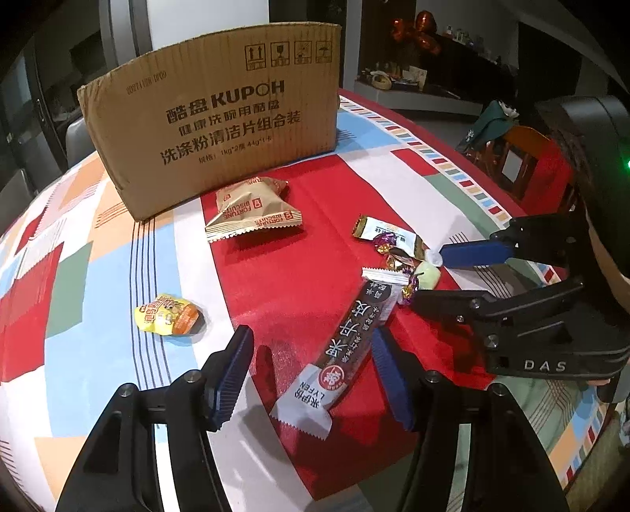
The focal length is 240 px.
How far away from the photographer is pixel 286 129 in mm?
207

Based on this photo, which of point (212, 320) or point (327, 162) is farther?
point (327, 162)

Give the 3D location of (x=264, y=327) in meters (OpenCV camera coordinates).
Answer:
(-0.030, 0.037, 0.144)

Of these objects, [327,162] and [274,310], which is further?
[327,162]

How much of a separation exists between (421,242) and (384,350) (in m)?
0.115

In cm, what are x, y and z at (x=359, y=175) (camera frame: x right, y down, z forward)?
(4.9, -9.6, 23.4)

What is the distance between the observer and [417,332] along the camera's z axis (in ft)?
0.464

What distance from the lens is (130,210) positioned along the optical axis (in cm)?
17.7

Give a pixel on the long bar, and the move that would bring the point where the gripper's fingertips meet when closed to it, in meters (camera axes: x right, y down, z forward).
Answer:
(347, 342), offset (0.019, 0.005, -0.008)

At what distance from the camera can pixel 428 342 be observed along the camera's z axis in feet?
0.449

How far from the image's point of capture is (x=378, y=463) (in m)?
0.097

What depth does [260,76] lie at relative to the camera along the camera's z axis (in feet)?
0.494

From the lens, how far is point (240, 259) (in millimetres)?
173

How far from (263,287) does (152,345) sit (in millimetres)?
90

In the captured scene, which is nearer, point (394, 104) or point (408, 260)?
point (408, 260)

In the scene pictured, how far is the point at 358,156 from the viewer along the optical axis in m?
0.256

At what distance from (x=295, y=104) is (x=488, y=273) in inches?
9.01

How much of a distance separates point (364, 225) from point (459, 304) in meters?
0.097
